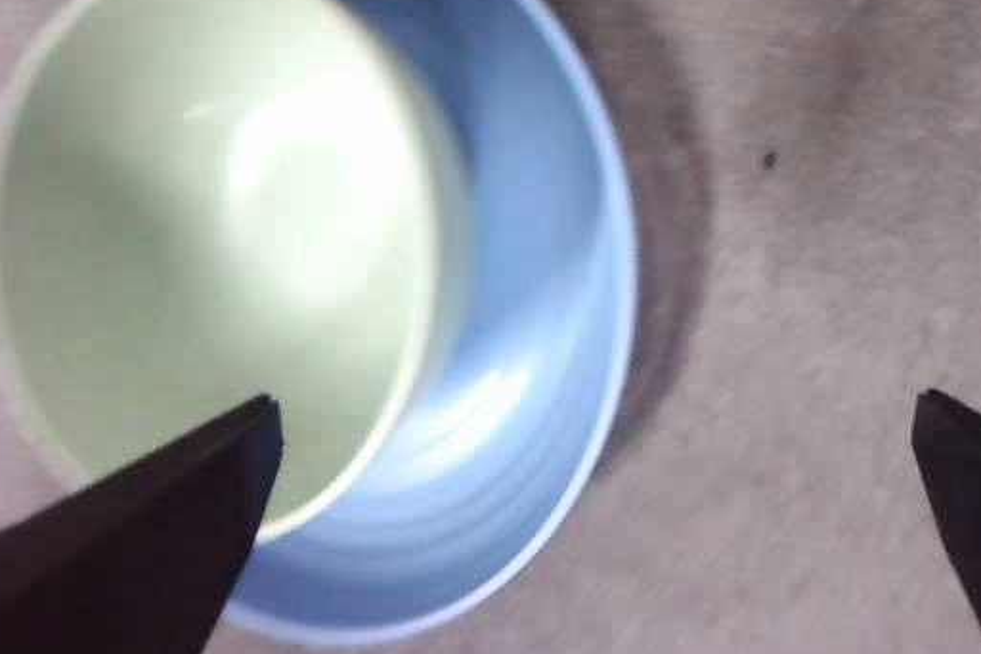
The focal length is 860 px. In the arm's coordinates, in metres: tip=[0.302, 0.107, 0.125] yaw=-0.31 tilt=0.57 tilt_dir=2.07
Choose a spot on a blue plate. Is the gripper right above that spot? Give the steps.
Blue plate: pixel (486, 465)
Spot straight below the gripper: (764, 338)
Gap right in the image ~ -0.074 m
Gap up in the image ~ -0.040 m
Image right, in the arm's axes = (cos(yaw), sin(yaw)) = (cos(-0.31), sin(-0.31)) = (0.952, -0.305)
Image up, in the arm's axes = (-sin(yaw), cos(yaw)) = (0.305, 0.952)
Move = gap right * image right + gap up * image up = -0.074 * (0.952, -0.305) + (-0.040) * (0.305, 0.952) = (-0.083, -0.016) m
New position = tip + move = (0.302, 0.107) + (-0.083, -0.016) = (0.219, 0.091) m
Distance to move = sqrt((-0.083)**2 + (-0.016)**2) = 0.085 m
Lined up (within 0.02 m)? 0.085 >= 0.02, so no
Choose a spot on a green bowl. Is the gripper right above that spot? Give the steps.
Green bowl: pixel (226, 211)
Spot straight below the gripper: (764, 338)
Gap right in the image ~ -0.161 m
Gap up in the image ~ 0.029 m
Image right, in the arm's axes = (cos(yaw), sin(yaw)) = (cos(-0.31), sin(-0.31)) = (0.952, -0.305)
Image up, in the arm's axes = (-sin(yaw), cos(yaw)) = (0.305, 0.952)
Move = gap right * image right + gap up * image up = -0.161 * (0.952, -0.305) + 0.029 * (0.305, 0.952) = (-0.144, 0.077) m
New position = tip + move = (0.302, 0.107) + (-0.144, 0.077) = (0.158, 0.184) m
Distance to move = sqrt((-0.144)**2 + 0.077**2) = 0.163 m
Lined up (within 0.02 m)? 0.163 >= 0.02, so no
